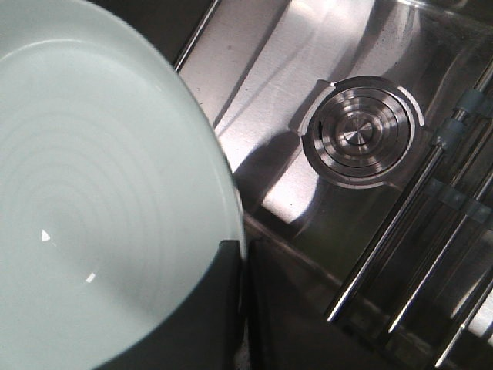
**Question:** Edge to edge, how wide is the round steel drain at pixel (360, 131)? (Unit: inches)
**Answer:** 4.5 in

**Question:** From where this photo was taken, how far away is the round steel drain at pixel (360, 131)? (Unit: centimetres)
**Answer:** 43.8 cm

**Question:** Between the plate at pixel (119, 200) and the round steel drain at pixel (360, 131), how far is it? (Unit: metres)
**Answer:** 0.347 m

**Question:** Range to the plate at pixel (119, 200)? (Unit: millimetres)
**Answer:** 148 mm

